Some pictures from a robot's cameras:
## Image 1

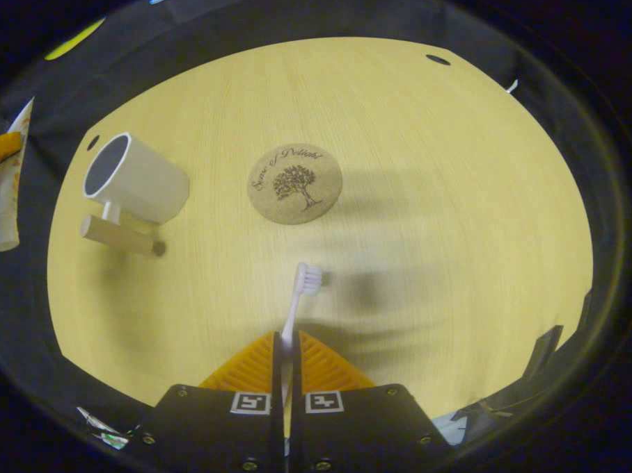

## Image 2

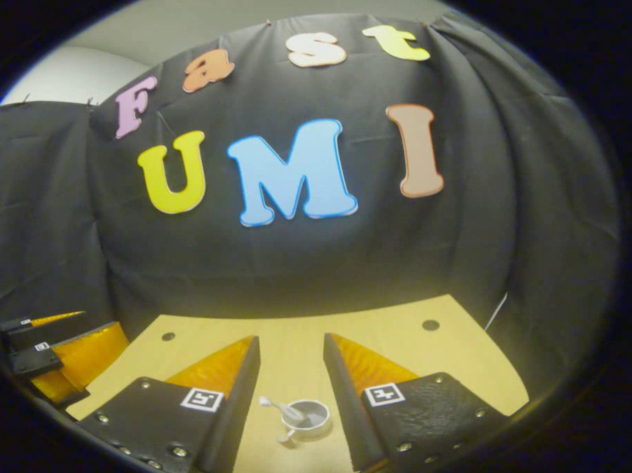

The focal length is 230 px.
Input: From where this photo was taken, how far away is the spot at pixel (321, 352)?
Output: 52.9 cm
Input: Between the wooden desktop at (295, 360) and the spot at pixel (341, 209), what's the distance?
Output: 47.0 cm
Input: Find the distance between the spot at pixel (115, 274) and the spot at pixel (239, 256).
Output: 72.5 cm
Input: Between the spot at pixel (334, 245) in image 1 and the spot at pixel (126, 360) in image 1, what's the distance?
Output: 29.8 cm
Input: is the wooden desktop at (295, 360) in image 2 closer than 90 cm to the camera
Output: yes
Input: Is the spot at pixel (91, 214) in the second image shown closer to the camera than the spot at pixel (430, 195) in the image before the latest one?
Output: no
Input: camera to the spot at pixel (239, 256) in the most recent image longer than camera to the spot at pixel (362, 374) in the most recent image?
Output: yes
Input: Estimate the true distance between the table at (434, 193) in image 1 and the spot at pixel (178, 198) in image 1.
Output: 25.2 cm
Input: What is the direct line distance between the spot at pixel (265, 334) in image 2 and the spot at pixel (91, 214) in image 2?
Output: 100.6 cm
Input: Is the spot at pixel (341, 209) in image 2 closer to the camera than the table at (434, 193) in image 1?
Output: no
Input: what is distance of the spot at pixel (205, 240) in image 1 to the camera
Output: 20.0 cm
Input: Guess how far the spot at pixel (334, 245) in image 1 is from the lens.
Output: 18.9 cm
